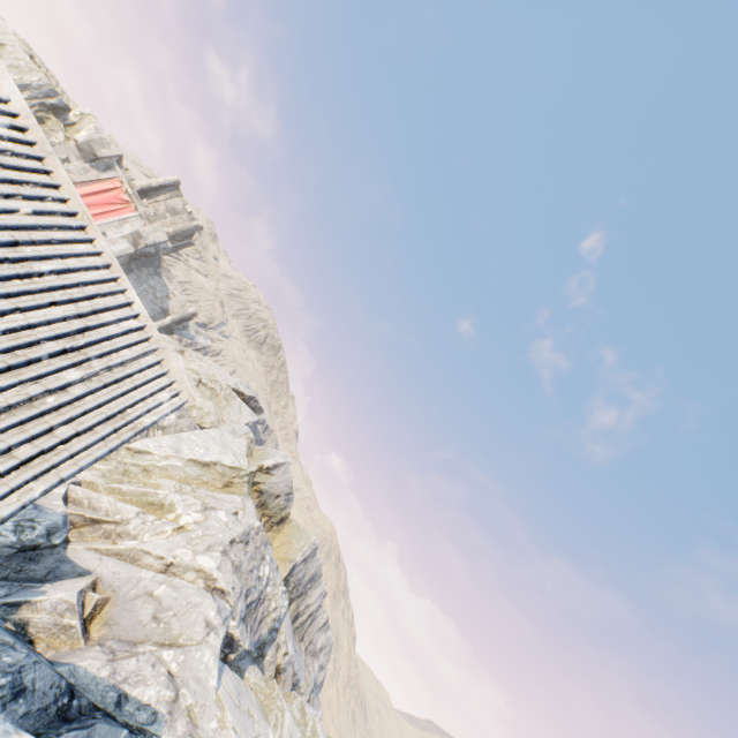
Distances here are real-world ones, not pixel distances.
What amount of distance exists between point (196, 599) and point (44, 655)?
167 inches

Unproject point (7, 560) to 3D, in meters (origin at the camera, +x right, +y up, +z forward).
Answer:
(-11.24, -5.97, 11.48)

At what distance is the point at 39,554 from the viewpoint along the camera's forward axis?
12.0 m

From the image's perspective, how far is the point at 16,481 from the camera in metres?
3.63

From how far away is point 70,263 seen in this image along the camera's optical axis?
15.8 ft

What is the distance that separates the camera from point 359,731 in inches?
2190

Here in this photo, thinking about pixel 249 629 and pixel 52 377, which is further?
pixel 249 629

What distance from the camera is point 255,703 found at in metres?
15.6

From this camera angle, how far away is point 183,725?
29.2ft

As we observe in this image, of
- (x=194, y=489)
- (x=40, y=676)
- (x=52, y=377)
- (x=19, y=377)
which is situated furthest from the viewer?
(x=194, y=489)

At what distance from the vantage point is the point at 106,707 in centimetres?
830

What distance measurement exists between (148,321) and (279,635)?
72.1 ft

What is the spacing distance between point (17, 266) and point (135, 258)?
36062 millimetres

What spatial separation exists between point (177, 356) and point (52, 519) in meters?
23.1

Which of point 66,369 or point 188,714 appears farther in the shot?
point 188,714

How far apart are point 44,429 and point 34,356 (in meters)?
0.82

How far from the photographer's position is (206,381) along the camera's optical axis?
3422 centimetres

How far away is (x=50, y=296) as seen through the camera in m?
4.46

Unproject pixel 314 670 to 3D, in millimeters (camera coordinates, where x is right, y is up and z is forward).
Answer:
(-4140, -22792, 27891)

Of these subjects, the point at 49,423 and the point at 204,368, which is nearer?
the point at 49,423

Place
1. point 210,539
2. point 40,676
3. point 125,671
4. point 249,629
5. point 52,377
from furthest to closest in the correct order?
point 249,629 > point 210,539 > point 125,671 > point 40,676 > point 52,377

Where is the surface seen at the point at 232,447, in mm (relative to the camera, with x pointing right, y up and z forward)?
(-9842, -5689, 26578)

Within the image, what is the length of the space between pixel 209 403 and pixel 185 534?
18645 mm
